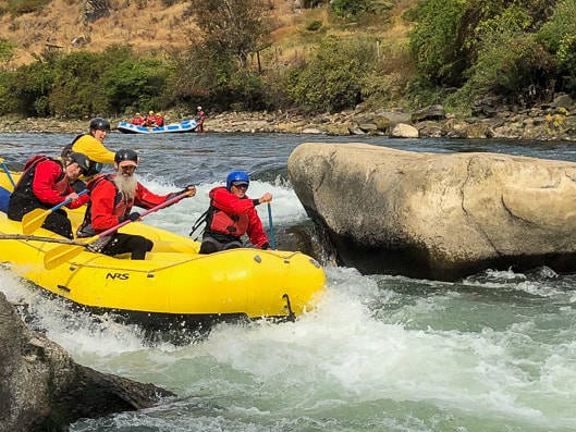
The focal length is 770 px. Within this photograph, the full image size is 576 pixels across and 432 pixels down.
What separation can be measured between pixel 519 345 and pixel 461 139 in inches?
619

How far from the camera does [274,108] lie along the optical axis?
33.9 meters

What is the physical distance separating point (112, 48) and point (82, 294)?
39.1m

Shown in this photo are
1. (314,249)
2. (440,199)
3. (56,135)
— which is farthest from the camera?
(56,135)

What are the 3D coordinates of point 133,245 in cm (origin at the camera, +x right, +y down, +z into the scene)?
(-142, 26, 739)

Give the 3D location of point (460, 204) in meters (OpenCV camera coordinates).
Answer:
(1.79, -0.12, 7.89)

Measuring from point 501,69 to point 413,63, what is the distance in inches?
279

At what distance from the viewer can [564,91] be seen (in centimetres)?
2321

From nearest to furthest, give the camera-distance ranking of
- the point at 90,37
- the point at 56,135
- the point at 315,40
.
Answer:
1. the point at 56,135
2. the point at 315,40
3. the point at 90,37

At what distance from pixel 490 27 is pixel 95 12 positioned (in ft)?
134

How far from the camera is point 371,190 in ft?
27.8

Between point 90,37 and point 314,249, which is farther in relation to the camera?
point 90,37

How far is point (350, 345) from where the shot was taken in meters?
6.24

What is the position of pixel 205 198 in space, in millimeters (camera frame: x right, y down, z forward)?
(-1400, -311, 13535)

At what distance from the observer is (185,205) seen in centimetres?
1311

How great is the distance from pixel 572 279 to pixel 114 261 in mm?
4570

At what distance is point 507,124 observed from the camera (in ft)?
71.2

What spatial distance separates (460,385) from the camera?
5387 millimetres

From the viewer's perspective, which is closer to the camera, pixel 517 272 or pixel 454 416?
pixel 454 416

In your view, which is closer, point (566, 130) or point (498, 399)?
point (498, 399)

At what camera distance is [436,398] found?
5206 mm

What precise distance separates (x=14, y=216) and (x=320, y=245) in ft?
11.3

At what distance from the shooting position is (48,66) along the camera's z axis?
43.4 meters
